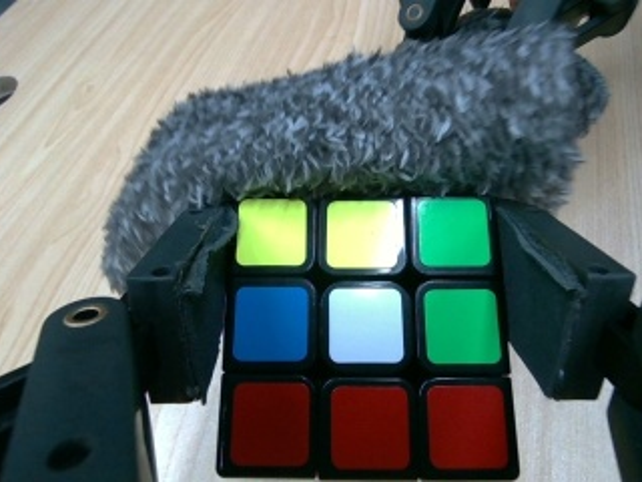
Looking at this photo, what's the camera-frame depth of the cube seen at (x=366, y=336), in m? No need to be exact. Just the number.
0.09

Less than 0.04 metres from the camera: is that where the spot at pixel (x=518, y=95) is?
no

